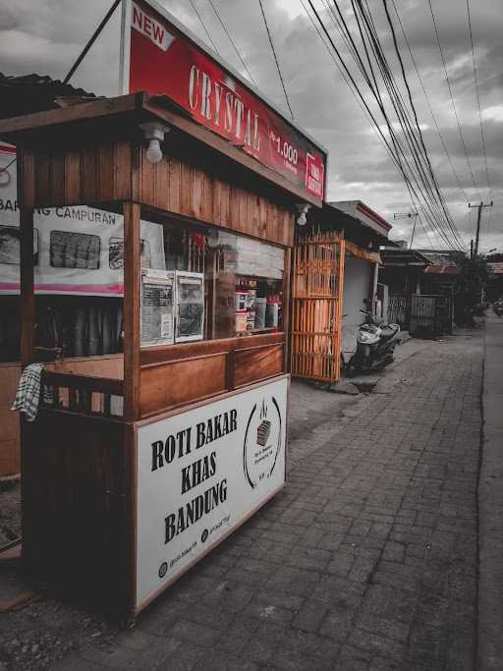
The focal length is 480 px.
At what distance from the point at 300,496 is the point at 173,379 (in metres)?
2.24

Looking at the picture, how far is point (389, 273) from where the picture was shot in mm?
23125

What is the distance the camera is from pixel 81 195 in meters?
2.78

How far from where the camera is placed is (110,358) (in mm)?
5305

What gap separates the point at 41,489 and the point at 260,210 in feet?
8.70

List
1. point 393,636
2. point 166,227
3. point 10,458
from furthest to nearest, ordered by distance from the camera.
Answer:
1. point 10,458
2. point 166,227
3. point 393,636

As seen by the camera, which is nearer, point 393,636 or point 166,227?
point 393,636

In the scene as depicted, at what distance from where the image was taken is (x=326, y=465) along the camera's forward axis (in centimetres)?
550

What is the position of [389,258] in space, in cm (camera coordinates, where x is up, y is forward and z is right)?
(309, 1928, 556)

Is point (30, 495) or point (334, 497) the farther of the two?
point (334, 497)

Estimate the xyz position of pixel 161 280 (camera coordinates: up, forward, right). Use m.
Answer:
(0.36, 3.16, -0.59)

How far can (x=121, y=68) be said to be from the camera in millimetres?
3812

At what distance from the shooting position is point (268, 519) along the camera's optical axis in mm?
4125

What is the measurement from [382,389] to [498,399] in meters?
2.12

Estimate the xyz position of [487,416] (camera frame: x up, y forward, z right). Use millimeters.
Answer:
(-1284, 7625, 3765)

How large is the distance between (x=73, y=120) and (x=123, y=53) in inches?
64.4

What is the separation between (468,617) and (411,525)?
3.89 ft

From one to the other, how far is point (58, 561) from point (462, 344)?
59.7ft

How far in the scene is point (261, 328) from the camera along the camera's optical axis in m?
4.71

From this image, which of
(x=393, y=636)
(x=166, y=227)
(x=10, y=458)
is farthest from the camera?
(x=10, y=458)

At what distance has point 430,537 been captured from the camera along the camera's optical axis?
3828 mm

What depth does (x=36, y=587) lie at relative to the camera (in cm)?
304

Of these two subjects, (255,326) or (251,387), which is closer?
(251,387)
